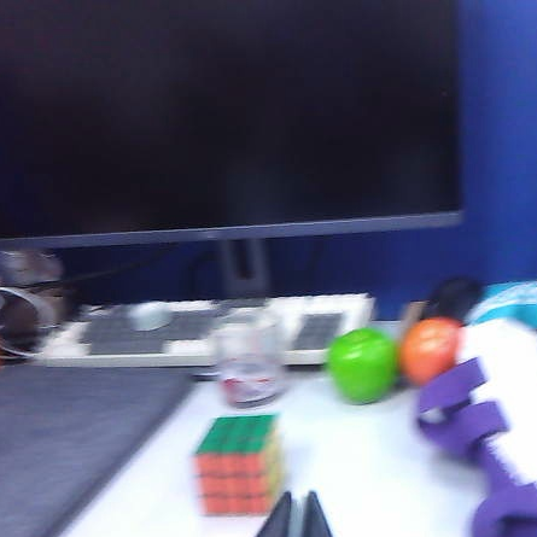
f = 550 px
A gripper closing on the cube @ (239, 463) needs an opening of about 2.7 inches.
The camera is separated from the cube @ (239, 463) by 17.0 inches.
